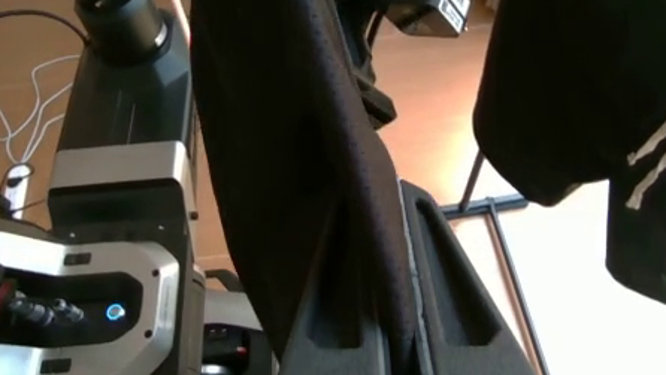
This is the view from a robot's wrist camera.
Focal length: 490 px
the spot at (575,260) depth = 4.2 ft.
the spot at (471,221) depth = 4.5 ft.
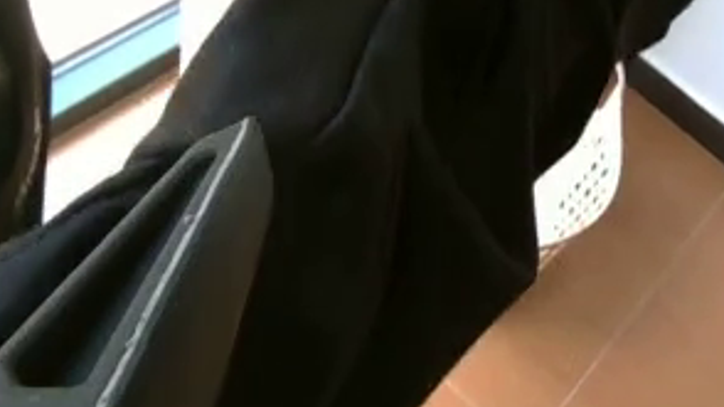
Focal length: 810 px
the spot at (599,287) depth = 5.0 ft.
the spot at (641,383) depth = 4.7 ft.
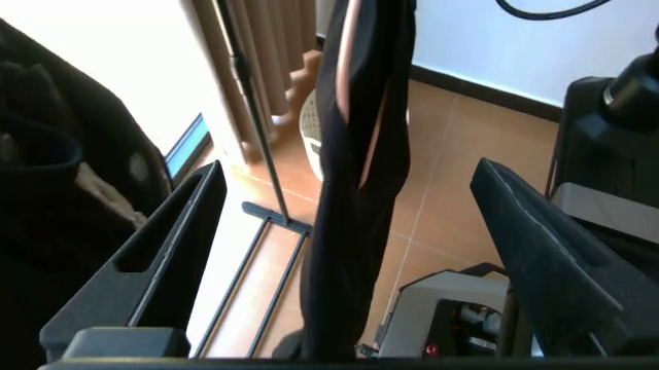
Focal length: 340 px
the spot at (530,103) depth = 5.1 ft.
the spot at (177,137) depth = 5.0 ft.
